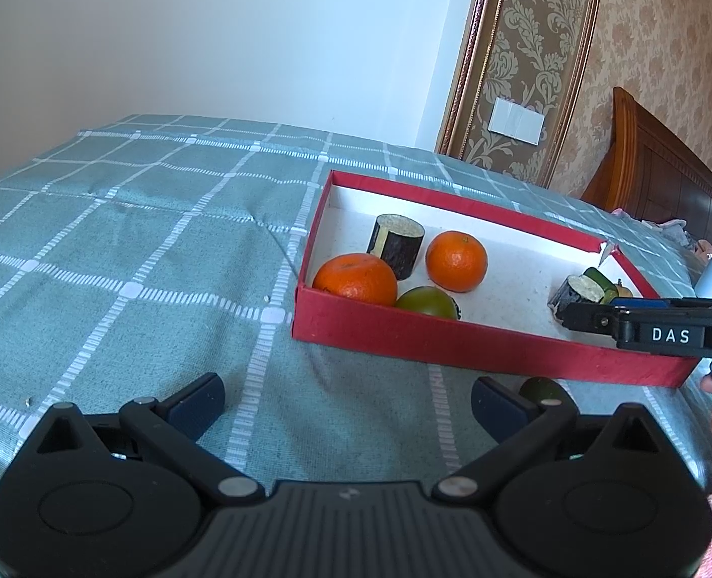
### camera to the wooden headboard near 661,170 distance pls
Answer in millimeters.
1014mm

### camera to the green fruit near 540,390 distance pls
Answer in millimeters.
161mm

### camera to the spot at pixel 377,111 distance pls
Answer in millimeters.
812mm

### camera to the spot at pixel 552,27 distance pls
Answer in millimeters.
683mm

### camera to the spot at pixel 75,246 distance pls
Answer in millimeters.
209mm

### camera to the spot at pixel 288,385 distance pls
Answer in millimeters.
165mm

